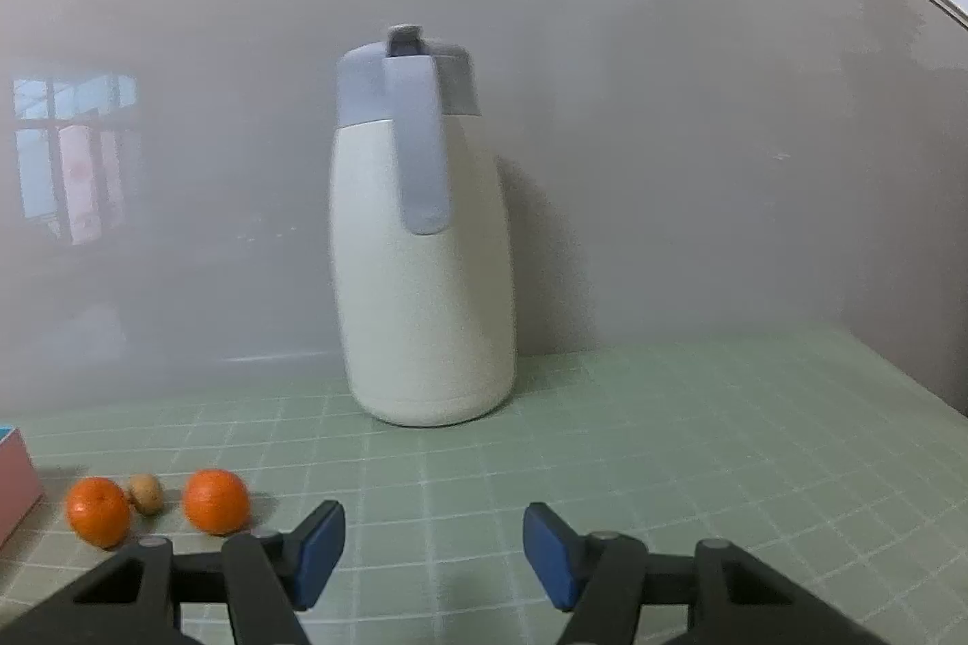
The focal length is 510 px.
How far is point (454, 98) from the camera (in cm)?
28.0
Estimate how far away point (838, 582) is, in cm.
17.7
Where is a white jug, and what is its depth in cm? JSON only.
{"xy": [418, 228], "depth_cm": 25.1}
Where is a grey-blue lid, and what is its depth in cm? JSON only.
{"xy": [361, 74], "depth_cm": 27.0}
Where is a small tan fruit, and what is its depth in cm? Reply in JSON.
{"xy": [145, 490], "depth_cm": 27.1}
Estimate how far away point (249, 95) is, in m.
0.368
